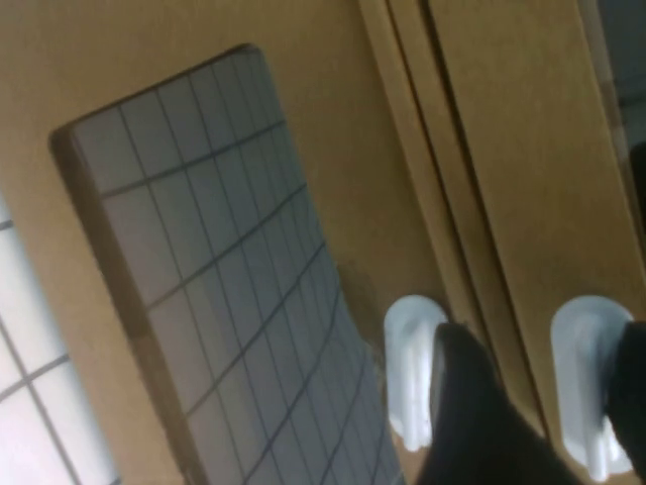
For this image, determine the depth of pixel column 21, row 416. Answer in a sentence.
Along the camera's viewing axis, pixel column 21, row 416 is 197 millimeters out.
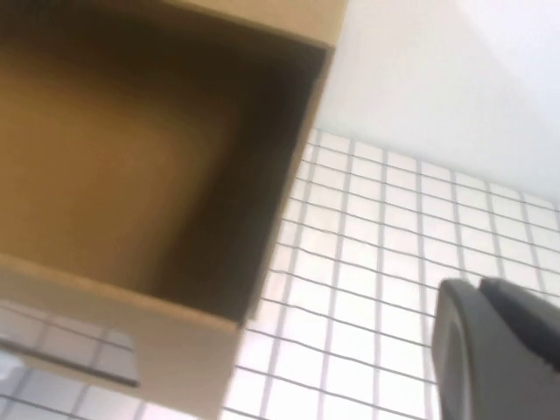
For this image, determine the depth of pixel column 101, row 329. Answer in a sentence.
Along the camera's viewing axis, pixel column 101, row 329 is 240 millimeters out.
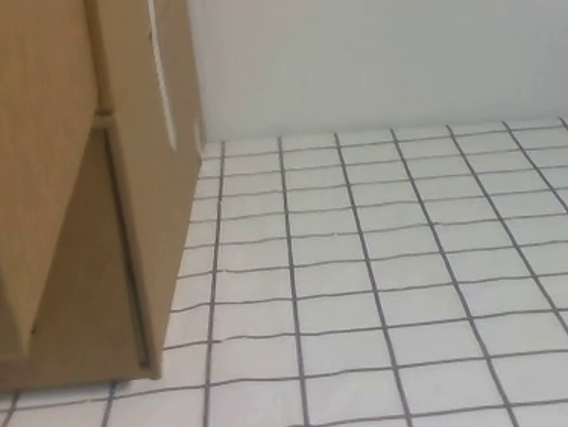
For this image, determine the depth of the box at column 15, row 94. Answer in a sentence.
Along the camera's viewing axis, the box at column 15, row 94 is 289 millimeters out.
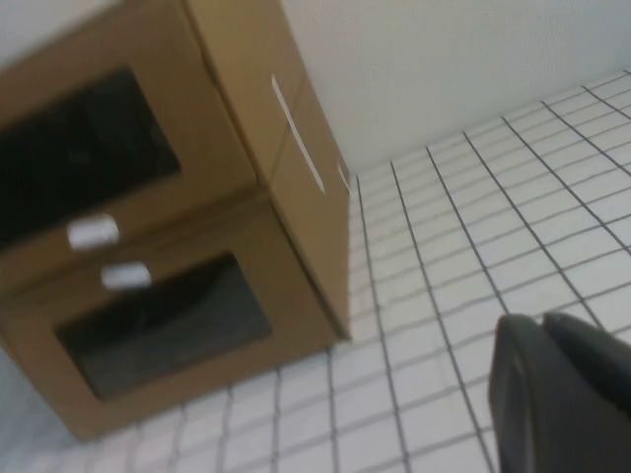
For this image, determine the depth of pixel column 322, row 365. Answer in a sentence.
Along the camera's viewing axis, pixel column 322, row 365 is 476 millimeters out.
